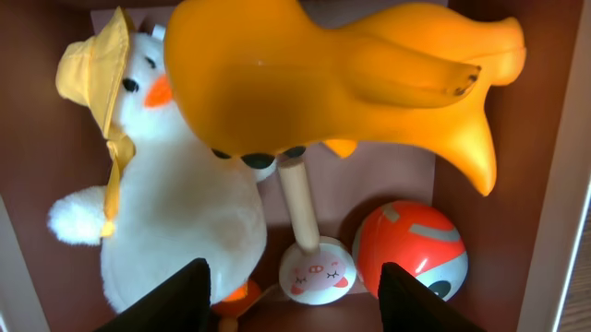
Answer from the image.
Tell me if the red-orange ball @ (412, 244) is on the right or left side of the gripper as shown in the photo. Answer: right
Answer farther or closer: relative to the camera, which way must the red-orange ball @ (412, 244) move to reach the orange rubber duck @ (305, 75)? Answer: closer
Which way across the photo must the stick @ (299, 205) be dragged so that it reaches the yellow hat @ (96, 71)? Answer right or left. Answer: left
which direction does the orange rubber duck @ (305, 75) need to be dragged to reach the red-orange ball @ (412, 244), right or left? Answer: right
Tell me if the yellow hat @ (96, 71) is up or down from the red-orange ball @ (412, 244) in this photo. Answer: up
